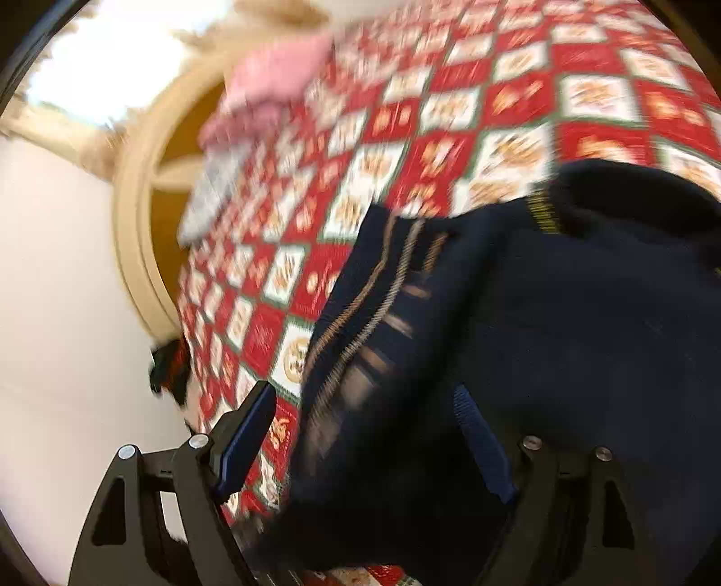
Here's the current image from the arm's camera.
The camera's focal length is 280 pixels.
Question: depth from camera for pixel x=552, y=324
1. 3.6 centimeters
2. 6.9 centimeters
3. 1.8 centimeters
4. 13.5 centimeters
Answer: 4

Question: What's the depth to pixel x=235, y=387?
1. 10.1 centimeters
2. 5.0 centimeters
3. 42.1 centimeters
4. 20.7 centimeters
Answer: 3

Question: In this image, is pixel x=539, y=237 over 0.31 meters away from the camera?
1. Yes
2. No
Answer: 2

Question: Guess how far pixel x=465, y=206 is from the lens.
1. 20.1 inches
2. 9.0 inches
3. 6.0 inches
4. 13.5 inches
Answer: 2

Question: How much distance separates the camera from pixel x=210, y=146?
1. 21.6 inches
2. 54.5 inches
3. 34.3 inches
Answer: 3

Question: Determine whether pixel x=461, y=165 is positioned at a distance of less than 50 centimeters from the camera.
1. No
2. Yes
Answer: 2

